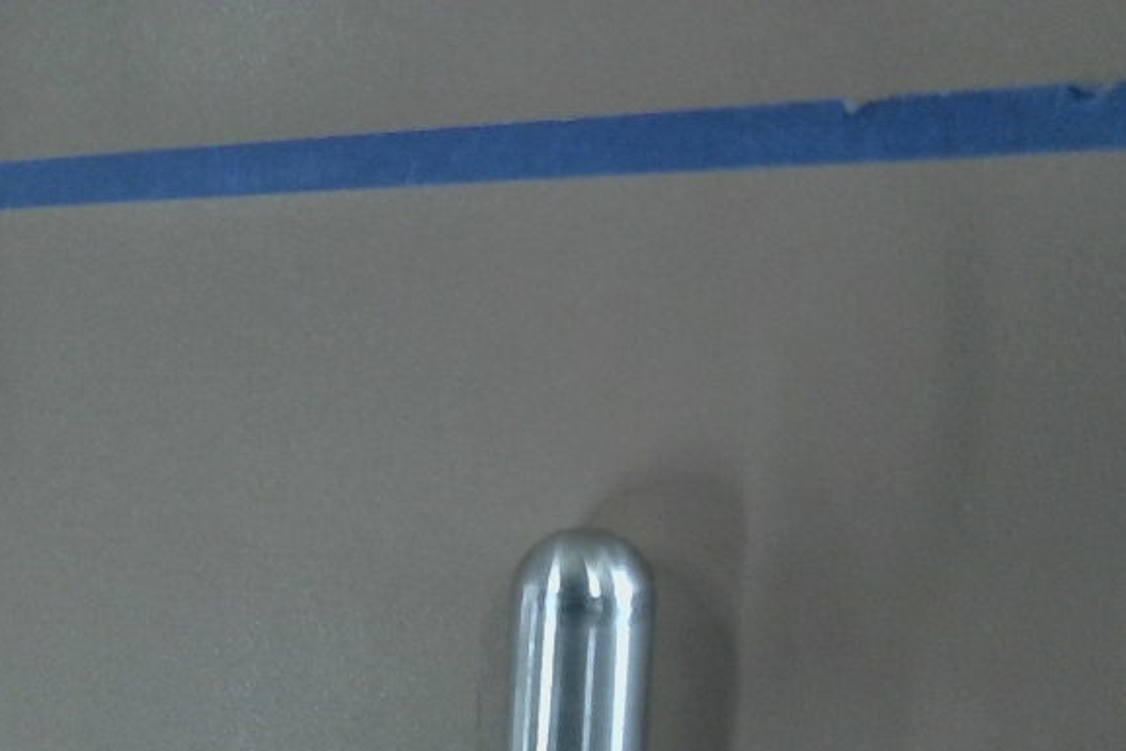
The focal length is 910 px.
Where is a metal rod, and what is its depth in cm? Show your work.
Pixel: (584, 584)
Endpoints: (511, 731), (642, 737)
Apparent size = √((642 − 511)² + (737 − 731)²) = 131 px
Physical size ≈ 2.3 cm
Depth = focal length × physical size / apparent size = 910 × 2.3 / 131 = 16.0 cm
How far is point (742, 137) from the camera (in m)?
0.146
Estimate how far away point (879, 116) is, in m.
0.139
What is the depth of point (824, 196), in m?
0.143
